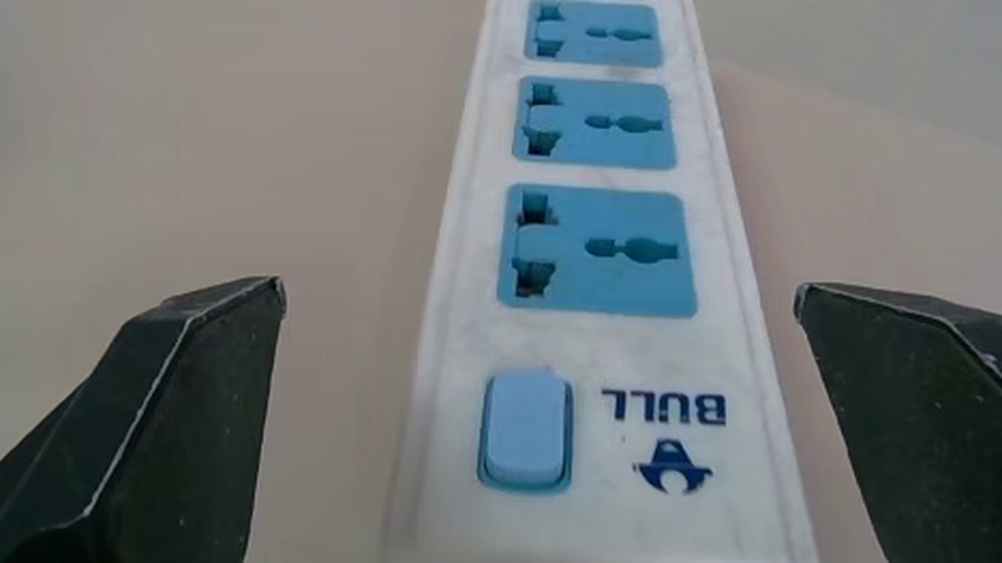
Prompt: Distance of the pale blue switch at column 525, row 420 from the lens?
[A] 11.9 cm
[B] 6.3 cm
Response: [A]

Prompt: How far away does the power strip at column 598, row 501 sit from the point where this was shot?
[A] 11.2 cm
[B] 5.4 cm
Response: [A]

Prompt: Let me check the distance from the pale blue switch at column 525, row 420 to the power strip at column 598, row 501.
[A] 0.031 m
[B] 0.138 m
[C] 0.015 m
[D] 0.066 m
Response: [C]

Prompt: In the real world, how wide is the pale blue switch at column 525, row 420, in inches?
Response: 0.5 in.

